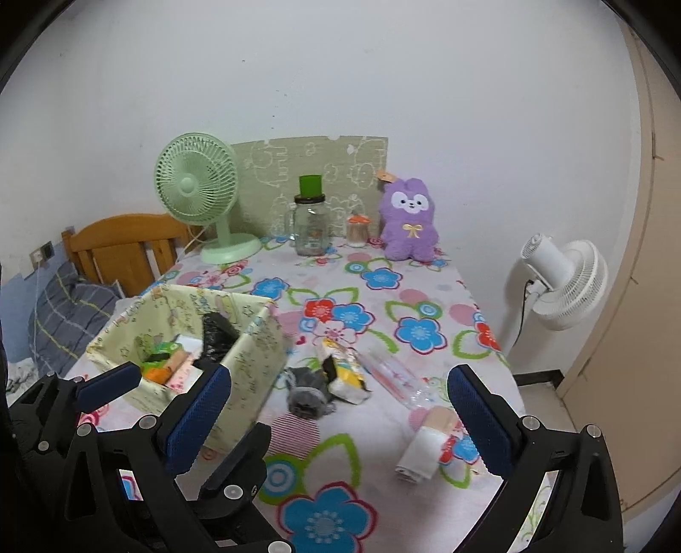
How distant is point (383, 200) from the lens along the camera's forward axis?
2.001ft

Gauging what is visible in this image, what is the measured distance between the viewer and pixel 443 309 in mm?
428

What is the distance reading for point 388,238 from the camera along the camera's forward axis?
0.594 meters

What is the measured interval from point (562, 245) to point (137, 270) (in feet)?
5.211

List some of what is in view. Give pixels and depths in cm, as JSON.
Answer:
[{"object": "white floor fan", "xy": [562, 281], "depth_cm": 52.0}, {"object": "green desk fan", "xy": [200, 192], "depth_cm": 46.6}, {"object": "yellow-white tissue pack", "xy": [345, 370], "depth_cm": 26.3}, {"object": "pale printed fabric box", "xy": [251, 362], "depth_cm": 23.8}, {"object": "green lid", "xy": [310, 186], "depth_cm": 54.7}, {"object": "purple plush bunny", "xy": [409, 223], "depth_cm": 57.0}]

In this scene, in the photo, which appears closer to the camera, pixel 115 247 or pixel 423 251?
pixel 423 251

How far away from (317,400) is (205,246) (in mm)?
586

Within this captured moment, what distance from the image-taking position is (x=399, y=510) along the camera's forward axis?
0.168m

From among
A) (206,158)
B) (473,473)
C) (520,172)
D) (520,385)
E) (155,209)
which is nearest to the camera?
(473,473)

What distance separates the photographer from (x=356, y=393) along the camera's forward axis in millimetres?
262

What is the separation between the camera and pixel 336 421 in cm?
25.9

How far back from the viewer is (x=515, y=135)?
0.515m

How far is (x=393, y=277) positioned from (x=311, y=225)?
0.713ft

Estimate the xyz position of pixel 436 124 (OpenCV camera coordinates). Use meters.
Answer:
(0.255, -0.433, 0.546)

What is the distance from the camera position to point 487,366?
0.311 metres

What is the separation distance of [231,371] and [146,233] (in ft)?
2.731

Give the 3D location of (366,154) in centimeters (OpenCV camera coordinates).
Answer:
(7.3, -35.7, 61.3)
